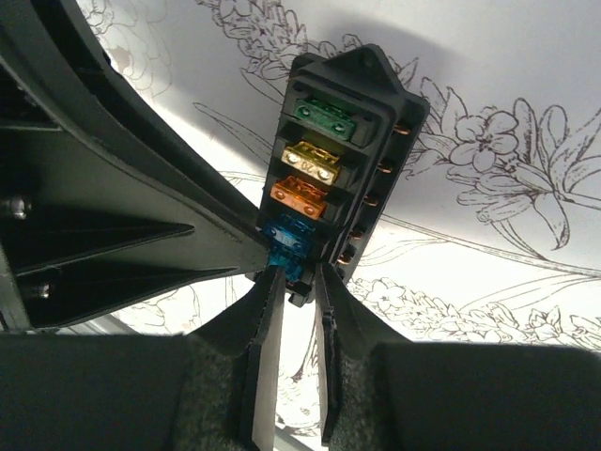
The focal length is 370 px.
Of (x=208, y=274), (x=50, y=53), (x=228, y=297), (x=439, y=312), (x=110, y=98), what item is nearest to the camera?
(x=50, y=53)

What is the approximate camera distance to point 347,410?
0.06 meters

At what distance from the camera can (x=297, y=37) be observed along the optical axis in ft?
0.45

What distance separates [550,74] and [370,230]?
7.7 cm

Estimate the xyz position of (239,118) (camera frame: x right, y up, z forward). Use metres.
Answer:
(-0.029, 0.049, 0.166)

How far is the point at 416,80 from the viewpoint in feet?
0.42

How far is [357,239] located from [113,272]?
8.9 centimetres

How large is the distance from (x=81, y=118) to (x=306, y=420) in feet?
0.82

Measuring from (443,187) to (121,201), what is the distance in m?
0.11

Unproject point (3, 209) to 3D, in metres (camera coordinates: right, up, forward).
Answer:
(-0.071, 0.004, 0.087)

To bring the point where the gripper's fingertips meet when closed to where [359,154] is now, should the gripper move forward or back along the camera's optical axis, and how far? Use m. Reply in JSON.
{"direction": "back", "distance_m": 0.030}

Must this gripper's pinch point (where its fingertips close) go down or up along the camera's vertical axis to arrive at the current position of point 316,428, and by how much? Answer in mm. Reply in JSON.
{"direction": "down", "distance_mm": 127}

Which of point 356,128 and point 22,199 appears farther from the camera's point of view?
point 356,128

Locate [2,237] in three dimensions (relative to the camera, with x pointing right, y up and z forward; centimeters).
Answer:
(-7.3, -0.2, 8.9)

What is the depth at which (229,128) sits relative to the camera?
0.560 ft

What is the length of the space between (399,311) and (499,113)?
0.10 meters

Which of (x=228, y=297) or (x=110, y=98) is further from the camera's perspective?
(x=228, y=297)

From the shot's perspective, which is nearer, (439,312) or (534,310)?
(534,310)

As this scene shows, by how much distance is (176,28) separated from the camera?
15.7 centimetres

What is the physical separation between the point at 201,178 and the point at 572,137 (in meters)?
0.13

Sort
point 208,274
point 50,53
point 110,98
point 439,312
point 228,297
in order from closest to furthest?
point 50,53 < point 110,98 < point 208,274 < point 439,312 < point 228,297

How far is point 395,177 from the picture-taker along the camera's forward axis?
0.433 ft

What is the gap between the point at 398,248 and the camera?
16.3 centimetres

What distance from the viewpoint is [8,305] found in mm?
98

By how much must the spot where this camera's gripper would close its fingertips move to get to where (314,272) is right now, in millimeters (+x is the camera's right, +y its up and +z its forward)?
(10, 0, -1)

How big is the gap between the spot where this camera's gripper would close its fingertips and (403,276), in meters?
0.06

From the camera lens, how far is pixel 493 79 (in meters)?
0.12
